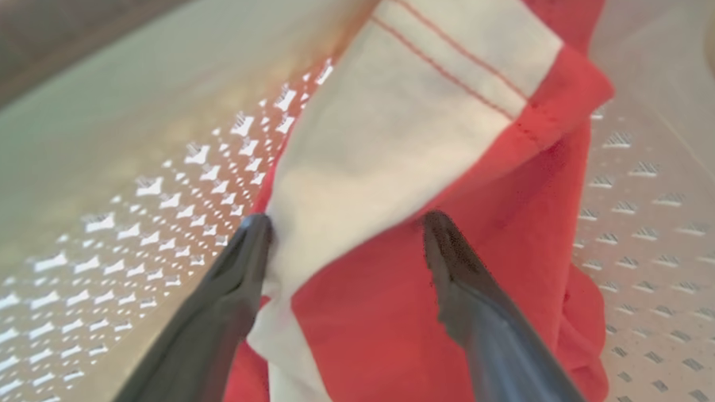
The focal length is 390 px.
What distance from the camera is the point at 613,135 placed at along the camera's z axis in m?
0.110

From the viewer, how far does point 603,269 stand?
0.489 feet

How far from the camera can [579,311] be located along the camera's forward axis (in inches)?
6.33

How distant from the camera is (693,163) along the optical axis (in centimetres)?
9.9

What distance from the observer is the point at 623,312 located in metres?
0.154

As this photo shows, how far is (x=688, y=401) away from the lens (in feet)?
0.475

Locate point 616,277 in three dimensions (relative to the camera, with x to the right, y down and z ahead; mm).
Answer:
(98, 29, 147)

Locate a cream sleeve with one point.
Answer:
[411, 99]

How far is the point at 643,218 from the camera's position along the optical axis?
0.122m

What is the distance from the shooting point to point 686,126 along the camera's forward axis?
0.094 meters
